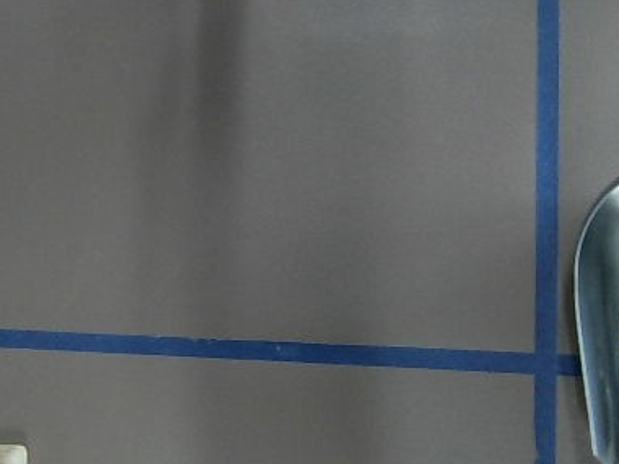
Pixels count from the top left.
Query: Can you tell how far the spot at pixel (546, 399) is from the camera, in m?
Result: 0.363 m
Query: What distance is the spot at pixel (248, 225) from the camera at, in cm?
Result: 38.4 cm
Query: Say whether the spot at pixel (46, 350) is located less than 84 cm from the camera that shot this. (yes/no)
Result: yes
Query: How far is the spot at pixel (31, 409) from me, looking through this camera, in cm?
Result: 38.9 cm
